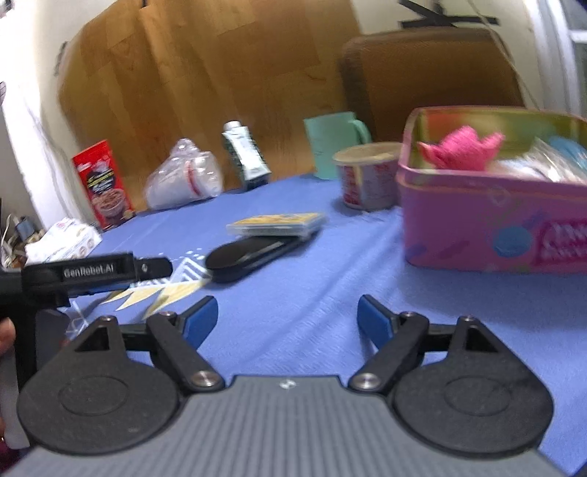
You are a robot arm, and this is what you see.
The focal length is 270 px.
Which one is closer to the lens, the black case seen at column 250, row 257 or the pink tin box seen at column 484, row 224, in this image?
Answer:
The pink tin box
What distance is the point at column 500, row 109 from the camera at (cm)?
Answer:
~30.0 cm
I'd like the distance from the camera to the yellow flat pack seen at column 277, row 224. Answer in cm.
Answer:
~25.6 cm
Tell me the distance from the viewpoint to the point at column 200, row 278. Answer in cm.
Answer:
~26.2 cm
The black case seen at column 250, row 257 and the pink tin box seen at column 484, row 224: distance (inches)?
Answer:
~7.4 in
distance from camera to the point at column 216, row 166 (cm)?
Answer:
~47.0 cm
